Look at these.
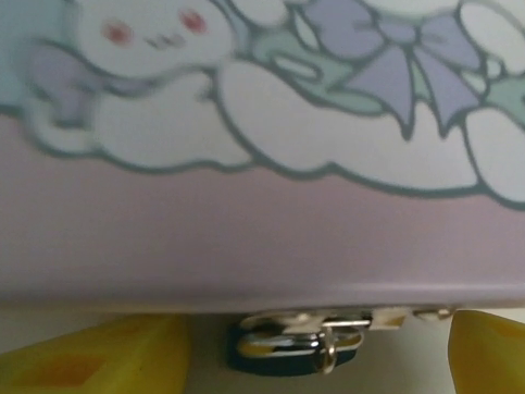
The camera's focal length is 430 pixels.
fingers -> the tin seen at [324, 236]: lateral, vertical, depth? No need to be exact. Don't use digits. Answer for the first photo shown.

right by zero centimetres, up by four centimetres and back by three centimetres

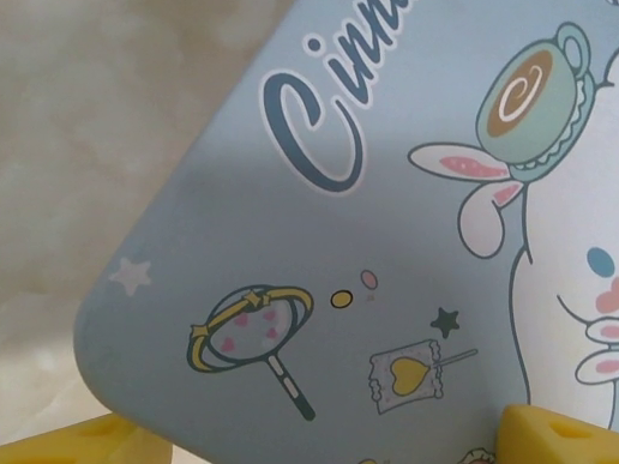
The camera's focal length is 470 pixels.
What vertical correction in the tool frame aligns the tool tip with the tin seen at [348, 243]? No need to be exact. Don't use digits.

up by four centimetres

